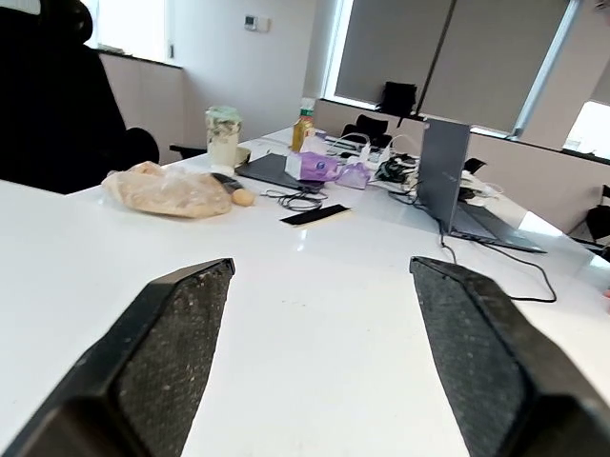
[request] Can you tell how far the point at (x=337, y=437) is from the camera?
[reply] approx. 223 millimeters
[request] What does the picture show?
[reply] A robot gripper's two dark fingers reach over a white table holding a laptop, cables, a plastic bag, a jar and other items in an office-like room.
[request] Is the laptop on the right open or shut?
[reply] The laptop on the right is open.
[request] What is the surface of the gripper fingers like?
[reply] The gripper fingers have a dark, speckled, rough-looking surface.
